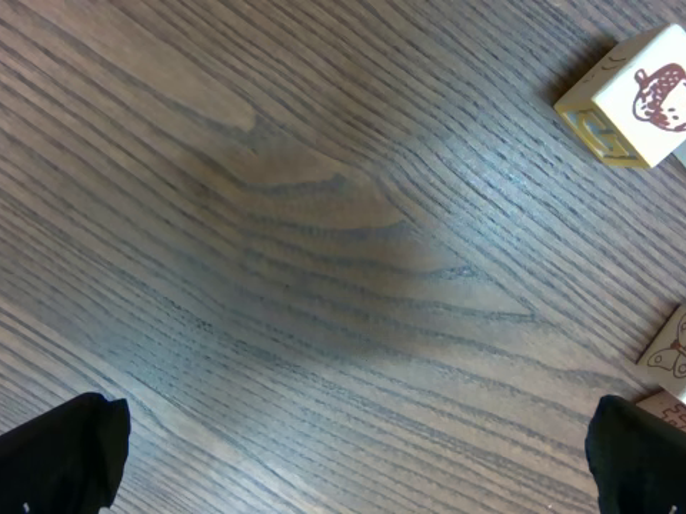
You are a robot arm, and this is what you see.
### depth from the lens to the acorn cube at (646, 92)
~138 mm.

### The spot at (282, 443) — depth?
~202 mm.

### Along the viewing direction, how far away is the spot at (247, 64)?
~168 mm.

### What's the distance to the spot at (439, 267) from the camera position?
~183 mm.

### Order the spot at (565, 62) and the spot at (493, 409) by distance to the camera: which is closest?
The spot at (565, 62).

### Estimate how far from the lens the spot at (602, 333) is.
~188 mm.

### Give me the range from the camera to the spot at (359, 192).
~177 mm.

